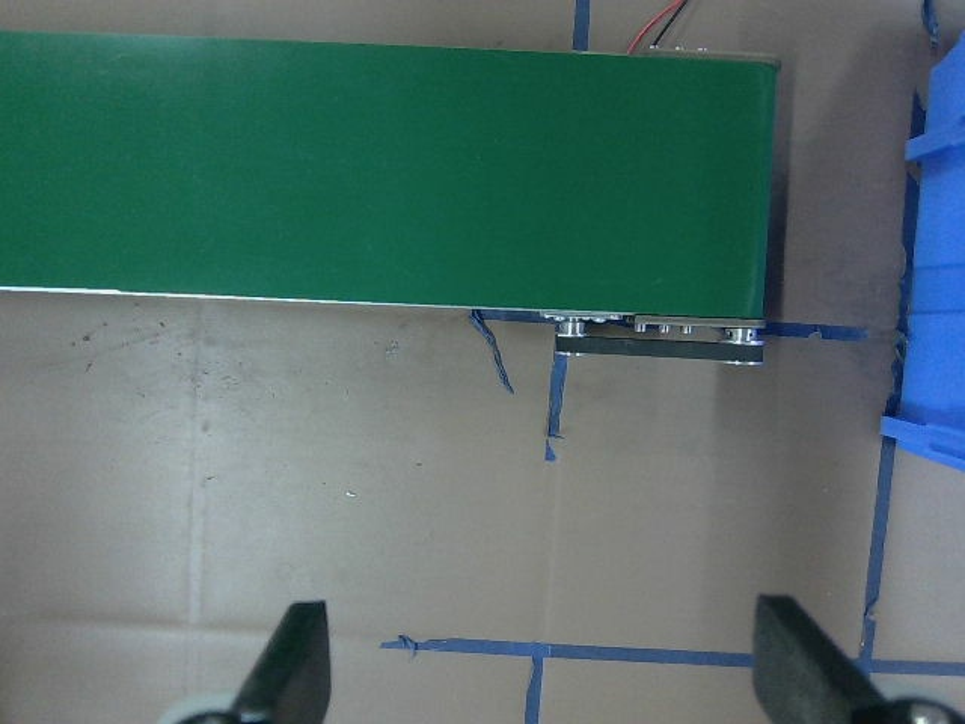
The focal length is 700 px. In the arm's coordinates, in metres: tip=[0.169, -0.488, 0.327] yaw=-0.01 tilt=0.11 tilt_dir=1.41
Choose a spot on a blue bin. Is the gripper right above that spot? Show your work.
Blue bin: pixel (926, 426)
Where the gripper would land: (497, 443)
Offset right in the picture: about 0.272 m
Offset up in the picture: about 0.010 m
Picture right, in the arm's axes = (cos(yaw), sin(yaw)) = (cos(-0.01), sin(-0.01)) = (1.000, -0.010)
Picture up, in the arm's axes = (-sin(yaw), cos(yaw)) = (0.010, 1.000)
Move = offset right * picture right + offset up * picture up = 0.272 * (1.000, -0.010) + 0.010 * (0.010, 1.000) = (0.272, 0.007) m
Goal = tip + move = (0.169, -0.488) + (0.272, 0.007) = (0.441, -0.481) m
Distance to move = sqrt(0.272^2 + 0.007^2) = 0.272 m
Lined up (within 0.02 m)? 0.272 >= 0.02, so no
